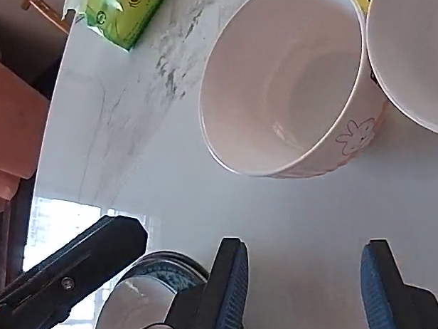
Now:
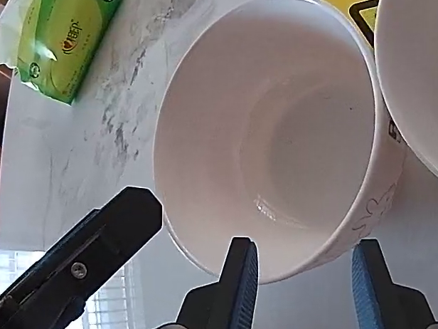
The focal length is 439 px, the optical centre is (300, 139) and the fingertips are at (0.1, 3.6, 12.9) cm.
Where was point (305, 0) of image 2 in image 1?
out of view
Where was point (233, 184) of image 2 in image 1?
[259, 114]
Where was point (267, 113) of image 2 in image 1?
[292, 65]
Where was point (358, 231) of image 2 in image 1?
[340, 144]
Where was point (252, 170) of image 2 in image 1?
[275, 105]
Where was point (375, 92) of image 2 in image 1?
[363, 57]
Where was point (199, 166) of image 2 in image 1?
[234, 102]
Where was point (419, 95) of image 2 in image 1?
[398, 62]
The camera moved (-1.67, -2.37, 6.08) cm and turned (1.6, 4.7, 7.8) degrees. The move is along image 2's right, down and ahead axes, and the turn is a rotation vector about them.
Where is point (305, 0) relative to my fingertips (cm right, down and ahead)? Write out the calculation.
Match in image 1: out of view, so can't triangulate
Estimated depth ≈ 15.8 cm
Right of the camera ≈ 0.2 cm
Down from the camera ≈ -5.2 cm
Offset = (right, down, depth) - fingertips = (0.2, -5.2, 15.8) - (0.1, 3.6, 12.9) = (0.1, -8.8, 2.9) cm
Would closing now pinch that exact spot? no
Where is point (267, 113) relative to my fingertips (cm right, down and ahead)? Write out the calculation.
Match in image 1: (292, 65)
Lens distortion: small
Corrected for the turn = (292, 65) rotated by (-1.6, -4.7, -7.8) degrees = (247, 81)
Parallax in y = 81 - 113 = -32 px
Pixels from centre = 81 - 139 = -58 px
Depth = (focal length * move down - pixels from centre * move ahead) / parallax = (439 * (-2.37) - (-58) * 6.08) / (-32) = (-1040.43 - (-352.64)) / (-32) = -687.79 / (-32) = 21.5 cm
Right of the camera = (x - centre x) * depth / focal length = (267 - 300) * 21.5 / 439 = -1.6 cm
Down from the camera = (y - centre y) * depth / focal length = (113 - 139) * 21.5 / 439 = -1.3 cm
Offset = (right, down, depth) - fingertips = (-1.6, -1.3, 21.5) - (0.1, 3.6, 12.9) = (-1.7, -4.9, 8.6) cm
Would closing now pinch that exact spot? no
